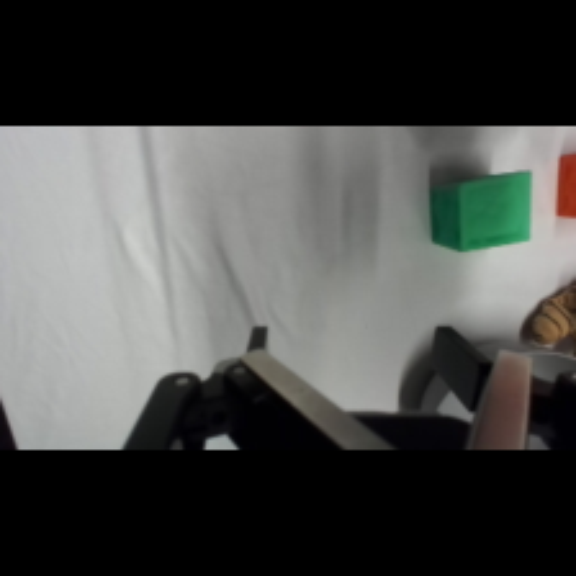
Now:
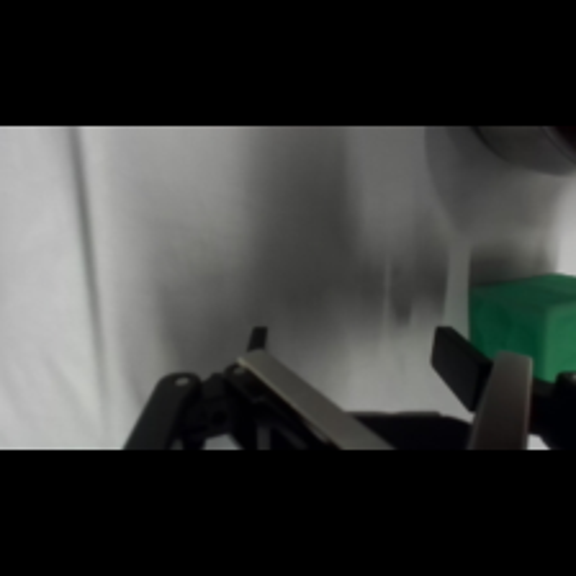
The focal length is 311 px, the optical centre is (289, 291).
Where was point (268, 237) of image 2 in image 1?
[298, 157]
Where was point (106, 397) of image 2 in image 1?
[206, 260]
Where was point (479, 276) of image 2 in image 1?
[434, 178]
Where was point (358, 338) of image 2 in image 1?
[355, 221]
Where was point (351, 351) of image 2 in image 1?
[350, 230]
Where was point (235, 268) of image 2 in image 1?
[279, 178]
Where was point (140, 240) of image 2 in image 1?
[223, 162]
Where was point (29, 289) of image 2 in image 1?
[163, 194]
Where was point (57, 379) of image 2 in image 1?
[179, 249]
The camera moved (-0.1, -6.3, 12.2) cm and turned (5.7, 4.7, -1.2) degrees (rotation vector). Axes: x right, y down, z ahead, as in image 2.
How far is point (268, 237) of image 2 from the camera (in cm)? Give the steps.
Match in image 1: (298, 157)
Lens distortion: small
Corrected for the turn = (298, 157) rotated by (-5.7, -4.7, 1.2) degrees = (275, 192)
Shift in y = 192 - 237 = -45 px
Pixels from centre = 192 - 291 = -99 px
Depth = (focal length * move down - pixels from centre * move ahead) / shift = (311 * (-6.3) - (-99) * 12.2) / (-45) = (-1959.3 - (-1207.8)) / (-45) = -751.5 / (-45) = 16.7 cm
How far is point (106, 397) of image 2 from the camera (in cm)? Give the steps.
Match in image 1: (206, 260)
Lens distortion: small
Corrected for the turn = (206, 260) rotated by (-5.7, -4.7, 1.2) degrees = (179, 289)
Shift in y = 289 - 397 = -108 px
Pixels from centre = 289 - 291 = -2 px
Depth = (focal length * move down - pixels from centre * move ahead) / shift = (311 * (-6.3) - (-2) * 12.2) / (-108) = (-1959.3 - (-24.4)) / (-108) = -1934.9 / (-108) = 17.9 cm
